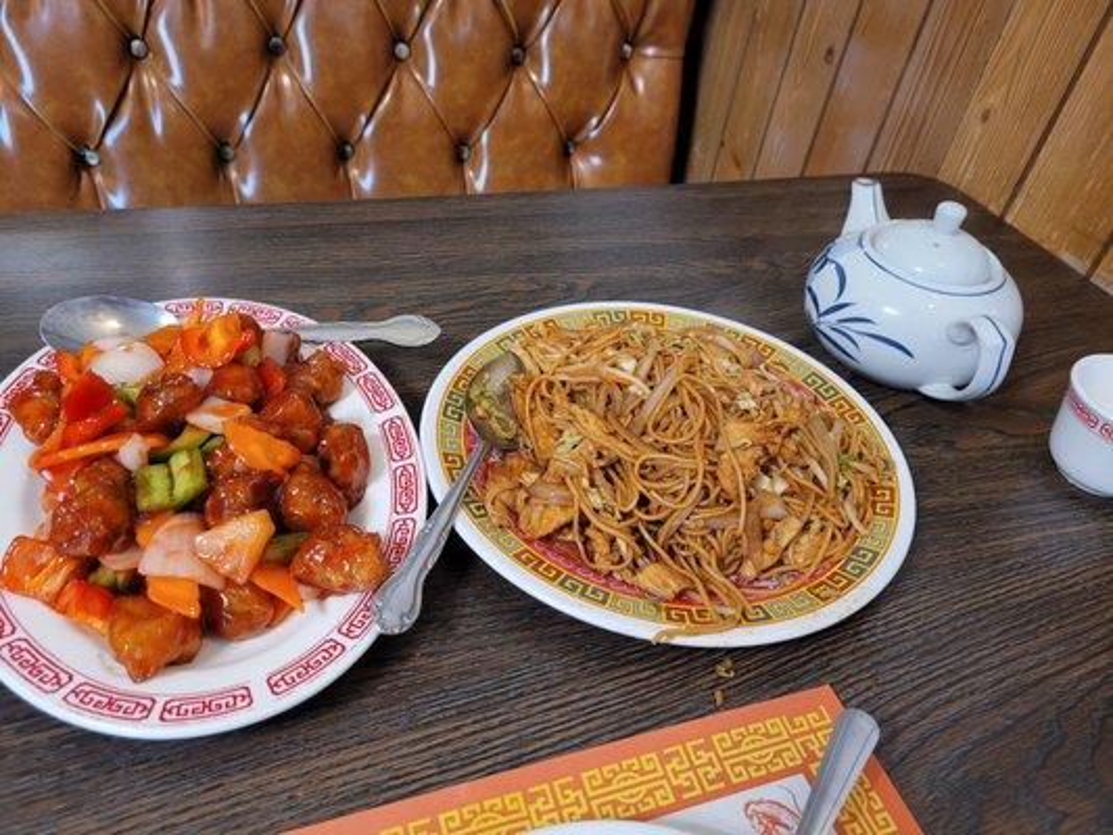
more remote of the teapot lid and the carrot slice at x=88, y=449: the teapot lid
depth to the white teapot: 24.2 inches
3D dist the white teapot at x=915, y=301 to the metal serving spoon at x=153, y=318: 16.8 inches
